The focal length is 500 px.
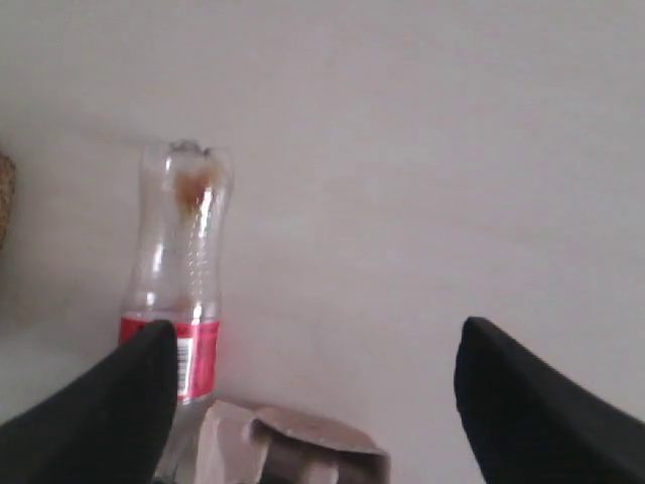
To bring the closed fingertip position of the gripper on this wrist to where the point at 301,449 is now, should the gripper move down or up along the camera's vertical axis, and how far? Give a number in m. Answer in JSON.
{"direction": "down", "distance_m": 0.111}

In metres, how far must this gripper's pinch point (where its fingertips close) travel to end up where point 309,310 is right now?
0.241

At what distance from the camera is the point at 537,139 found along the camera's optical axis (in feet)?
1.245

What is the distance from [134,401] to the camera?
9.3cm

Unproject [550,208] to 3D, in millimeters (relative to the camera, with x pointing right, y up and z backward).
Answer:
(171, 10, -373)

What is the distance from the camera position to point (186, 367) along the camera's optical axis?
298 millimetres

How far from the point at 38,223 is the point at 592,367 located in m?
0.411

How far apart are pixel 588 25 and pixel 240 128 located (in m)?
0.283

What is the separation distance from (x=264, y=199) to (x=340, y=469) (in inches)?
7.34

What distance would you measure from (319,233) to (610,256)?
215 mm

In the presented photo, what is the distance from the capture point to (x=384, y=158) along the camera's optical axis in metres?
0.373

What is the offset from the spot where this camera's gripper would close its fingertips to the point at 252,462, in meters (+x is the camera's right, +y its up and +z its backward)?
(-0.042, -0.116, -0.188)

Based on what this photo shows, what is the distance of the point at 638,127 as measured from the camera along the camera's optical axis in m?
0.383

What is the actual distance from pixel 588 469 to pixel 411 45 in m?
0.361

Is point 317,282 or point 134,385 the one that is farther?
point 317,282

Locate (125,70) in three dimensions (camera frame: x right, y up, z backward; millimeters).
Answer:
(-146, 113, -374)

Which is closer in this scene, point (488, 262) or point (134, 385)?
point (134, 385)

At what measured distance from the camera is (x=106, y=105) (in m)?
0.371

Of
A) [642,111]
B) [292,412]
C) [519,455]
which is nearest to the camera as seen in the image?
[519,455]

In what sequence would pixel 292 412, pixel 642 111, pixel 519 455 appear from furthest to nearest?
1. pixel 642 111
2. pixel 292 412
3. pixel 519 455

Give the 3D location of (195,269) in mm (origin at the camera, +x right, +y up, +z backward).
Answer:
(-91, -35, -359)

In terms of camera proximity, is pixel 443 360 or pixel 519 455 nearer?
pixel 519 455

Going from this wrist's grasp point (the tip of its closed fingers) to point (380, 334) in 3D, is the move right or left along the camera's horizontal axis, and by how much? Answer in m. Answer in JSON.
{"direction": "right", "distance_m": 0.043}

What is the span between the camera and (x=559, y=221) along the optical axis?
0.372 m

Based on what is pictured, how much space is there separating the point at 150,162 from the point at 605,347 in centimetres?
35.7

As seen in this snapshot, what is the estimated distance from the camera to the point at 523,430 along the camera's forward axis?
88 millimetres

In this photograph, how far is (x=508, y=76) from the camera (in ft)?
1.263
